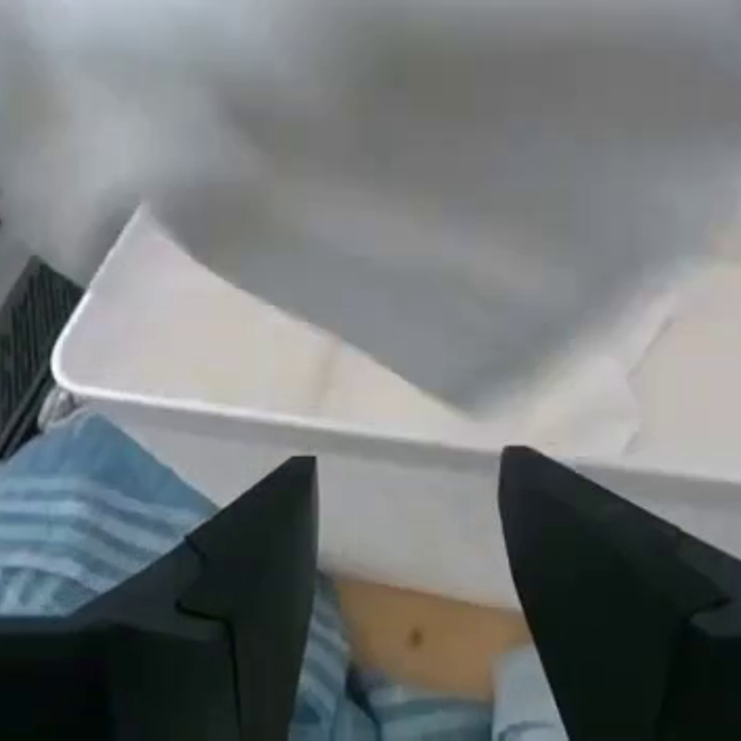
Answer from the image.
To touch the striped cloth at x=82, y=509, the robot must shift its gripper 143 millimeters to the left, 125 millimeters down and 197 millimeters forward.
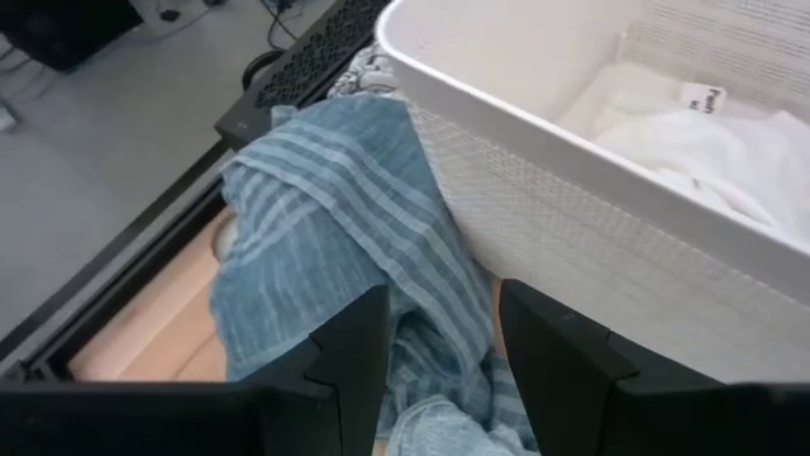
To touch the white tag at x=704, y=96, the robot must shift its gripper 260 millimeters to the right, 45 millimeters up and 296 millimeters forward.
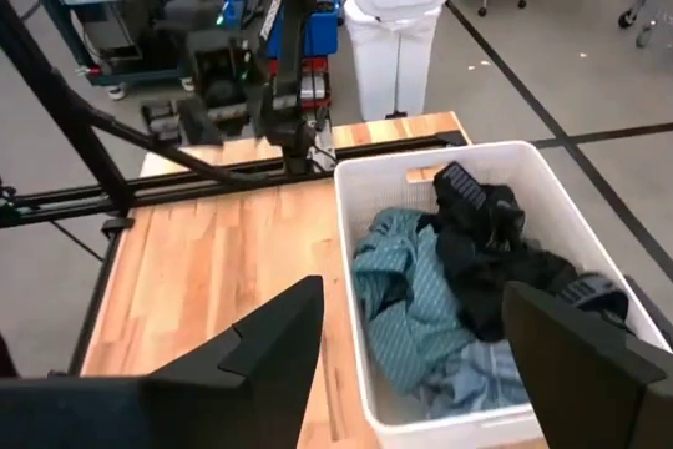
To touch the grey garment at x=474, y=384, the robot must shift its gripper 92 millimeters to the right, 253 millimeters down and 245 millimeters forward.
